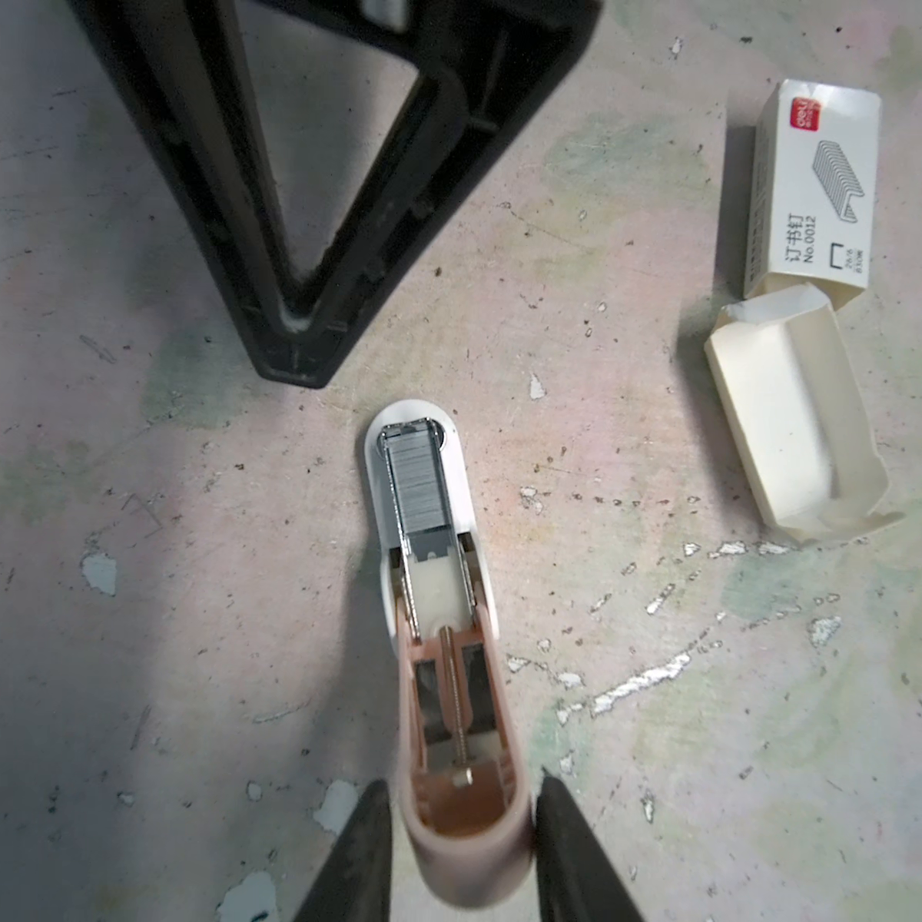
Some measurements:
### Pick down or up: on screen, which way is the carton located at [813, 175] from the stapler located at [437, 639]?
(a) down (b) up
b

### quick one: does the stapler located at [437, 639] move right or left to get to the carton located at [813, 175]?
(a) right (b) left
a

